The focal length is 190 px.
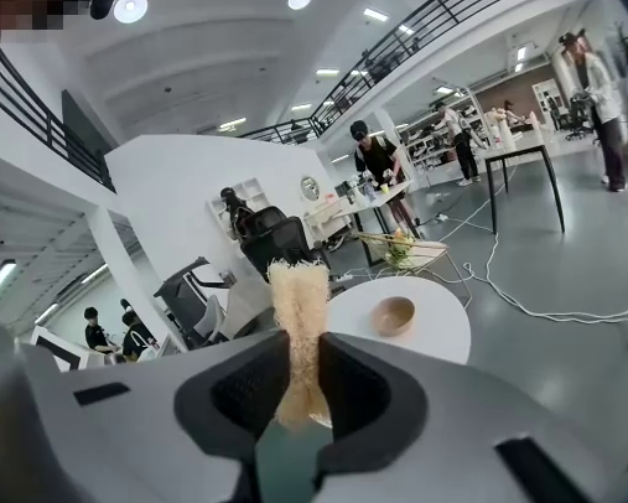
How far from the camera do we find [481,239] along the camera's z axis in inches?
58.25

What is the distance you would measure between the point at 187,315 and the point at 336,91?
667.0cm

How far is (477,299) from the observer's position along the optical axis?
1021 mm

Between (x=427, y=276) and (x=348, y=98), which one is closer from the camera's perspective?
(x=427, y=276)

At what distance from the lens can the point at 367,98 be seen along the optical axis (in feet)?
12.415

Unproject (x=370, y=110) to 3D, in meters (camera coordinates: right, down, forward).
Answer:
(1.488, -3.571, 3.960)

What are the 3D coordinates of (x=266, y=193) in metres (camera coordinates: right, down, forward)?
(-0.891, -1.092, 3.369)

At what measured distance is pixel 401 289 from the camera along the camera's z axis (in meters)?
0.565

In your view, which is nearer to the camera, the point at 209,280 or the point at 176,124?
the point at 209,280

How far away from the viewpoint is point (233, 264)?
3071 mm

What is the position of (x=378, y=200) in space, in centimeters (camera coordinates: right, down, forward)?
(57.0, -45.0, 156.7)

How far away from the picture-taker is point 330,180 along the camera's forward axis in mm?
4257

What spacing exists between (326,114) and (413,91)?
2.981 metres

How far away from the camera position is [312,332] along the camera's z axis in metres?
0.104

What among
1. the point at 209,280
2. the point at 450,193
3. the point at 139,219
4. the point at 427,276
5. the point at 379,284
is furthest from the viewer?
the point at 450,193

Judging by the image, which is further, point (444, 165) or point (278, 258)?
point (444, 165)

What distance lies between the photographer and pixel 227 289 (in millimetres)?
2080

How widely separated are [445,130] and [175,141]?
537.0 cm

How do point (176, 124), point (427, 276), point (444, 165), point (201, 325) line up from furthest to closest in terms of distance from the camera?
point (176, 124) → point (444, 165) → point (427, 276) → point (201, 325)

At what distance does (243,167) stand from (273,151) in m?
0.760

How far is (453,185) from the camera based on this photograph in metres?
3.248

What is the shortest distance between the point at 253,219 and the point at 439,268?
1.639 meters

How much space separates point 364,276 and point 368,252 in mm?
287
